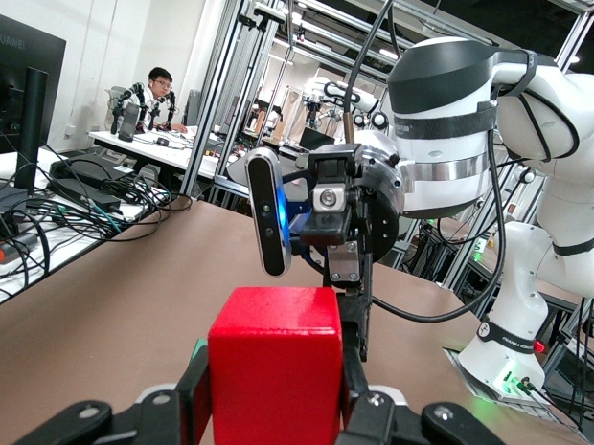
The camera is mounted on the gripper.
Q: Tell me if the surface at 30,391 is nearer to the camera than 300 millimetres. Write 1 for yes and 0 for no.
A: 0
Q: Along the viewing direction, how far away is the surface at 393,318 (millimetres)? Leave out the unit.
A: 1120
Q: The surface at 162,296 vs the surface at 28,285, which is nearer the lens?
A: surface at 28,285
